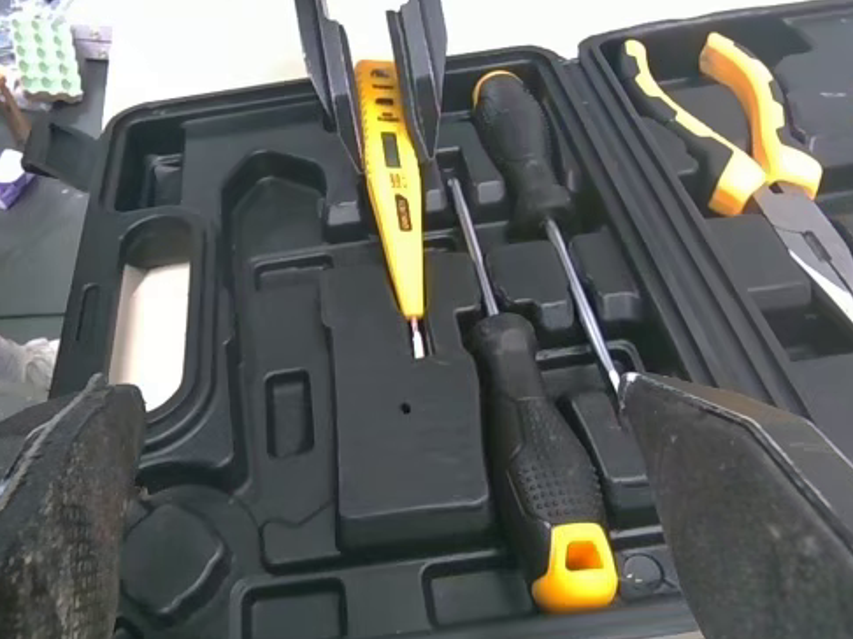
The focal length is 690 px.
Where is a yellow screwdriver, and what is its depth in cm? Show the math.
Position in the image: (394, 172)
Edge pixels: (373, 211), (422, 205)
Span in the image = sqrt((422 - 373)^2 + (211 - 205)^2) = 49 px
Real span ≈ 1.7 cm
Depth = focal length * real span / span in the image = 690 * 1.7 / 49 = 23.9 cm
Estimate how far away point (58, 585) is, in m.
0.067
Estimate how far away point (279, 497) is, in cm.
19.0
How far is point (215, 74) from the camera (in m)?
0.347
